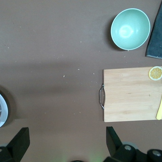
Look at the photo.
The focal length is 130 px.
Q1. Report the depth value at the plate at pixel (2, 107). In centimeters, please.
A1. 54.2 cm

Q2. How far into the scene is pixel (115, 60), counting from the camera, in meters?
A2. 0.528 m

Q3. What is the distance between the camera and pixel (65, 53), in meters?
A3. 0.518 m

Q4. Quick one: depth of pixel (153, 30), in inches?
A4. 19.6 in

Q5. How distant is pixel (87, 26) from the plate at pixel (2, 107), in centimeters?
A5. 48.2 cm

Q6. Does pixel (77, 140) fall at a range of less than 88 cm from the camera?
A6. yes

